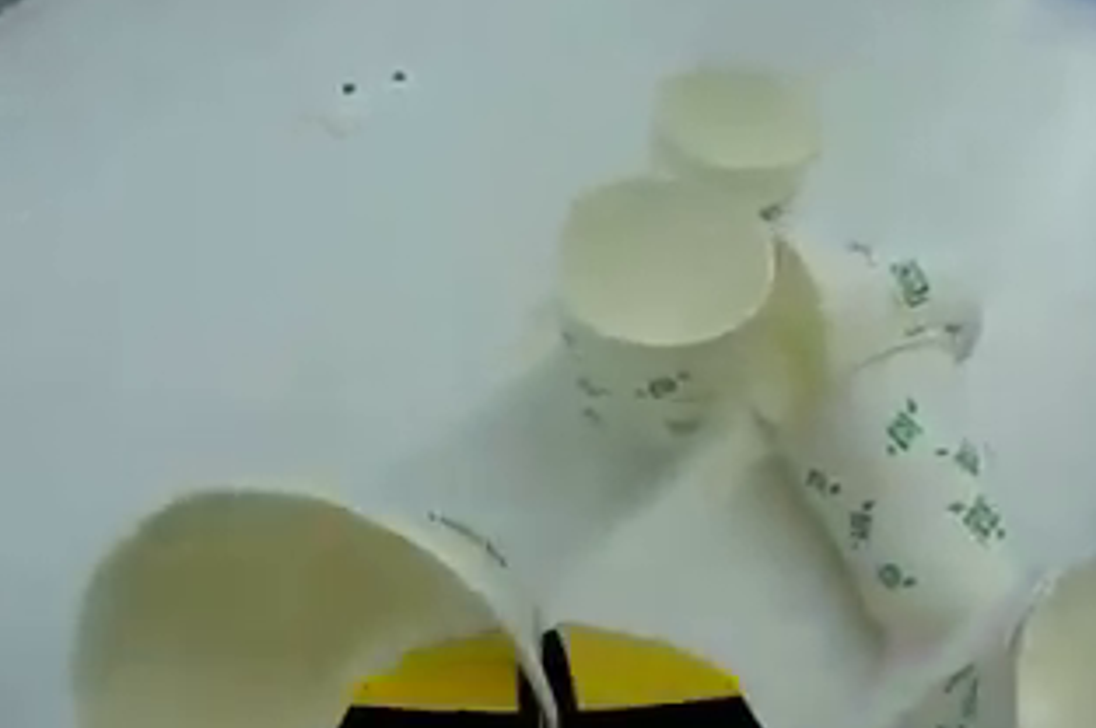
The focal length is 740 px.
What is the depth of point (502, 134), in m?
0.413
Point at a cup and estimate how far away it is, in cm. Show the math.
Position in the image: (667, 274)
Edge pixels: (559, 298), (757, 327)
Span in the image = sqrt((757 - 559)^2 + (327 - 298)^2) = 200 px
Real span: about 6.0 cm
Distance from the camera = focal length * real span / span in the image = 740 * 6.0 / 200 = 22.2 cm
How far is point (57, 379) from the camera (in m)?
0.312
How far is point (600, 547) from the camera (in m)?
0.249
